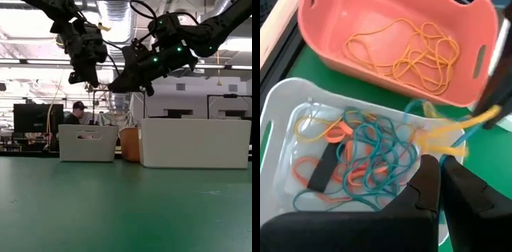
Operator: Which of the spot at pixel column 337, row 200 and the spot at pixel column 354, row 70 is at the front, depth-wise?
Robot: spot at pixel column 354, row 70
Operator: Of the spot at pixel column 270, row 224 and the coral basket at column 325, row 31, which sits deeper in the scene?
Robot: coral basket at column 325, row 31
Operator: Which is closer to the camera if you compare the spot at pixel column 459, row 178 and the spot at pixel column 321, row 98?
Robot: spot at pixel column 459, row 178
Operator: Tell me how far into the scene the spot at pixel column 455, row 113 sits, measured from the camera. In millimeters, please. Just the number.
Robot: 331
